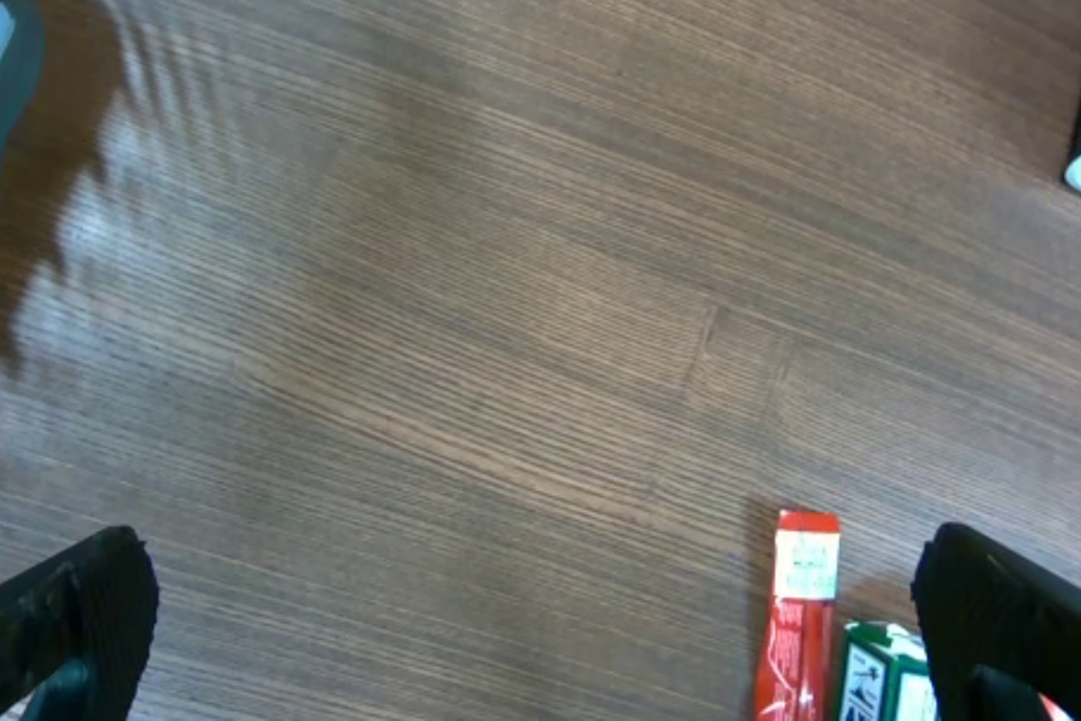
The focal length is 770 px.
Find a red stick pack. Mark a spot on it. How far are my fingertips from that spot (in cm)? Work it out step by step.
Where the fingertips would meet: pixel (533, 568), depth ~ 9.5 cm
Red stick pack: pixel (800, 634), depth ~ 29.9 cm
Forward = object depth - fingertip depth = 29.9 - 9.5 = 20.4 cm
Right of the fingertips ~ 10.2 cm
Down from the fingertips ~ 9.9 cm
Straight-line distance = sqrt(forward**2 + right**2 + down**2) = sqrt(20.4**2 + 10.2**2 + 9.9**2) = 24.9 cm
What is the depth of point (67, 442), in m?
0.27
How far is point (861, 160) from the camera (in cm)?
33.9
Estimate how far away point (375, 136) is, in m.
0.30
